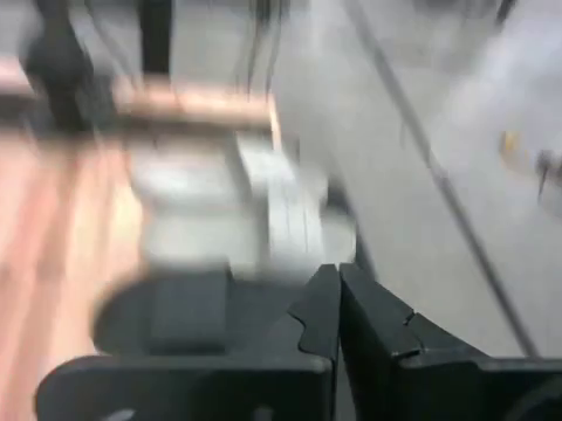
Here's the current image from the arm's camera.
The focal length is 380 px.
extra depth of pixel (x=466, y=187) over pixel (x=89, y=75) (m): 1.70
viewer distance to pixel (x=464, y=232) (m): 2.09
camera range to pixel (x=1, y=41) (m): 2.12
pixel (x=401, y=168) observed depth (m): 2.31
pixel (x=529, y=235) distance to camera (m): 2.20
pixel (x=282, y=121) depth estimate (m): 2.33
